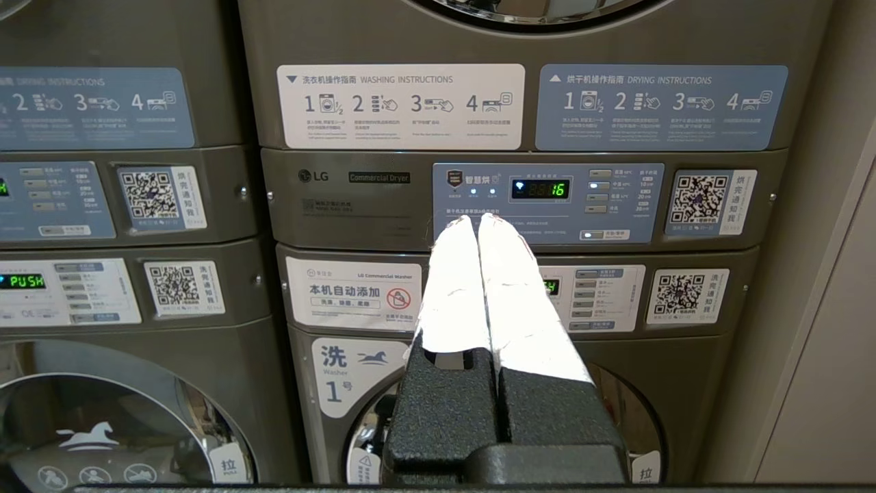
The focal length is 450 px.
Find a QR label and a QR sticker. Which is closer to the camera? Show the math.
QR label: pixel (183, 281), depth ≈ 63.4 cm
QR sticker: pixel (701, 189), depth ≈ 55.3 cm
Comparison: 55.3 < 63.4
Answer: QR sticker
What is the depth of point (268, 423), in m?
0.753
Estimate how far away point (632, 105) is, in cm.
50.8
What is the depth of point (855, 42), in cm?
53.0
